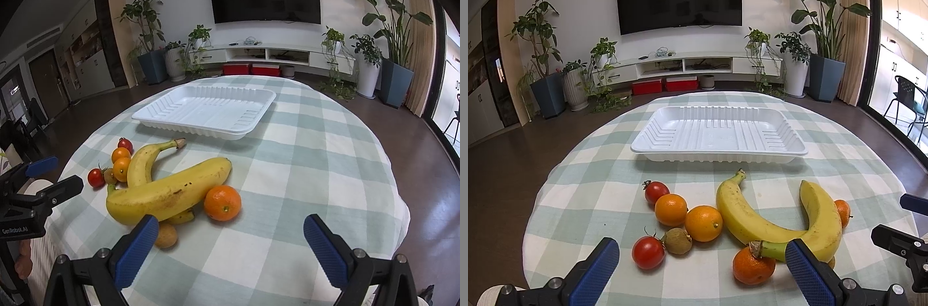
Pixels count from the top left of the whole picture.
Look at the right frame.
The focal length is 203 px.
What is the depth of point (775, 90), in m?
2.127
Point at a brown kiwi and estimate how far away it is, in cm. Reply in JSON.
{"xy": [677, 241], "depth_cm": 20.5}
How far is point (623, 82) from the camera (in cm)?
210.9
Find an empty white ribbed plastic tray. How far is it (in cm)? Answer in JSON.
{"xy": [719, 158], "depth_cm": 32.1}
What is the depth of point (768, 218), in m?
0.242
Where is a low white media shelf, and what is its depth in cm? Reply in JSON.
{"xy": [688, 66], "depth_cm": 212.2}
